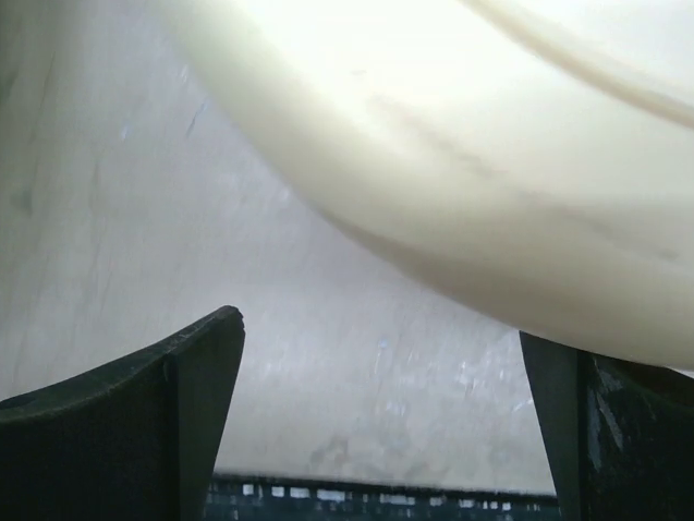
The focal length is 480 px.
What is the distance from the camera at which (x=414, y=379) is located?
0.994 ft

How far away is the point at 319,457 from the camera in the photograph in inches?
12.50

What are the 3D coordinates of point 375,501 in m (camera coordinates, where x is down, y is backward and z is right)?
(0.162, -0.312, 0.019)

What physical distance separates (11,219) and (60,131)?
2.70 inches

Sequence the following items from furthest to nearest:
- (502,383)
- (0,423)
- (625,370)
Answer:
1. (502,383)
2. (625,370)
3. (0,423)

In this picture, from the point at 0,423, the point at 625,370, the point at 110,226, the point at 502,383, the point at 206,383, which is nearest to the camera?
the point at 0,423

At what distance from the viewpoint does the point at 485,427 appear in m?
0.299

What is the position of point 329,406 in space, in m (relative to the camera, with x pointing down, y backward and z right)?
(0.096, -0.313, -0.011)

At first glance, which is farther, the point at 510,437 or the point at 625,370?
the point at 510,437

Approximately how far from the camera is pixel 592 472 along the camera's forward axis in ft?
0.312

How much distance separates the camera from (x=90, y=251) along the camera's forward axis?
325 millimetres

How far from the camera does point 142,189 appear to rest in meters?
0.315

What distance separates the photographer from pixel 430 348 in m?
0.299

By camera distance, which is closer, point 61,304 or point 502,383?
point 502,383

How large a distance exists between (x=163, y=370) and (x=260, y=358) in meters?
0.220

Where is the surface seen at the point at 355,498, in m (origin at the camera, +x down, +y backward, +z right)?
(0.160, -0.315, 0.006)

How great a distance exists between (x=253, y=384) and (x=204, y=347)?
20.8 centimetres

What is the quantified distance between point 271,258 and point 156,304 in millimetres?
85

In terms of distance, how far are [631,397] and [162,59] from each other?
1.037ft

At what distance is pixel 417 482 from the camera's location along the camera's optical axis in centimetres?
31.0

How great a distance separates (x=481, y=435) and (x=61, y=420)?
0.279m

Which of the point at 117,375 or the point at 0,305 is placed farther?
the point at 0,305

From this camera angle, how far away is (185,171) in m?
0.310
